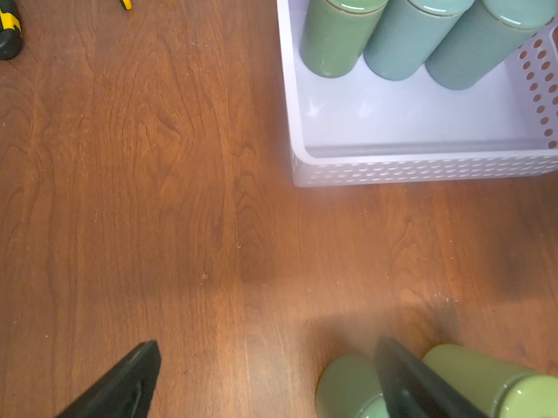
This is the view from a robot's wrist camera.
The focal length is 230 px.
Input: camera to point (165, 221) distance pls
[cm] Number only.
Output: 24.8
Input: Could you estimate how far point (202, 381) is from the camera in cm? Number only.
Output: 22.0
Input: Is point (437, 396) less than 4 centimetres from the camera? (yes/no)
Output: no
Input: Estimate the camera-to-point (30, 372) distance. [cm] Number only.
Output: 20.7
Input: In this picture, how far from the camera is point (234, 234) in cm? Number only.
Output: 25.3
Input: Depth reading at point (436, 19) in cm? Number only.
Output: 24.1
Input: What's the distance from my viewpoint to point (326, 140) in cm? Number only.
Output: 28.8
